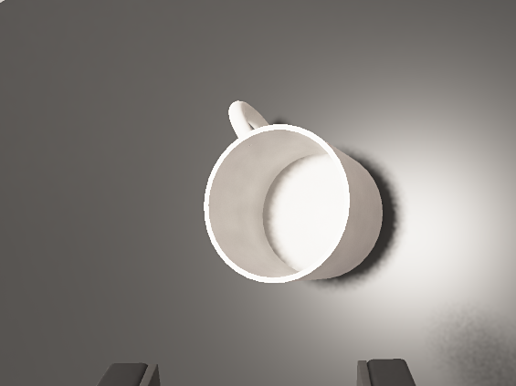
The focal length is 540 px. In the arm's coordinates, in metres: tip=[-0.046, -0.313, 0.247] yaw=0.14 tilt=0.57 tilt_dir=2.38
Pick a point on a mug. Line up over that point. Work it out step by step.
Mug: at (289, 203)
Where the gripper would land: (425, 304)
Gap right in the picture ≈ -0.094 m
Gap up in the picture ≈ 0.071 m
Picture right, in the arm's axes = (cos(yaw), sin(yaw)) = (cos(0.14), sin(0.14)) = (0.990, 0.140)
Picture up, in the arm's axes = (-sin(yaw), cos(yaw)) = (-0.140, 0.990)
Move = gap right · picture right + gap up · picture up = -0.094 · (0.990, 0.140) + 0.071 · (-0.140, 0.990) = (-0.103, 0.057) m
Target = tip + move = (-0.046, -0.313) + (-0.103, 0.057) = (-0.149, -0.256) m
Length of the move = √((-0.103)² + 0.057²) = 0.118 m
Lined up before moving (within 0.02 m)? 0.118 ≥ 0.02, so no
